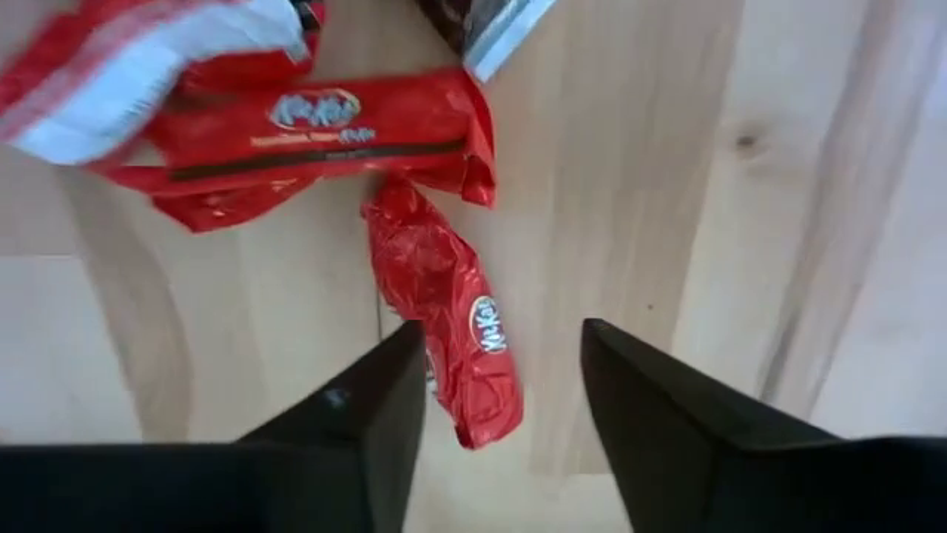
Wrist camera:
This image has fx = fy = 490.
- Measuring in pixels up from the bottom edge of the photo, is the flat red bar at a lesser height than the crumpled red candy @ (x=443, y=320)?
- no
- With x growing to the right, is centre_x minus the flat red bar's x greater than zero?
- yes
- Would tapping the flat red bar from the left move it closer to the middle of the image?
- yes
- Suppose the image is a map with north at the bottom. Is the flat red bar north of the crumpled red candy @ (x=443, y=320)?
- no
